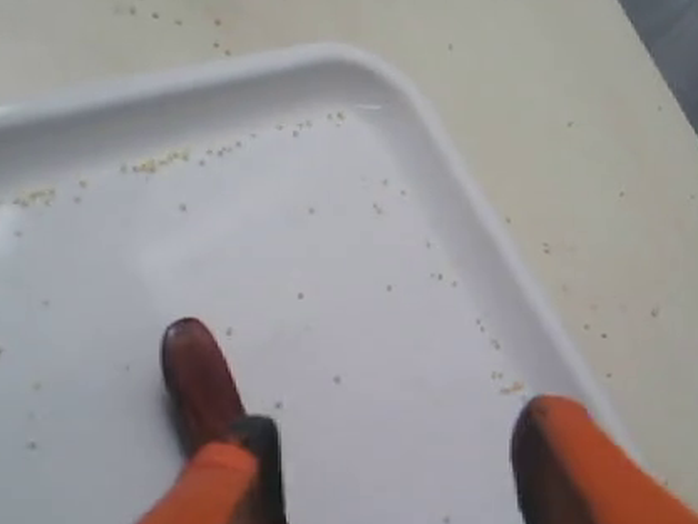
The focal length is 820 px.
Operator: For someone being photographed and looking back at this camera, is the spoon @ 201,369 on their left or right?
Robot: right
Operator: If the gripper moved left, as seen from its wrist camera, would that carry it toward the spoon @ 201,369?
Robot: yes
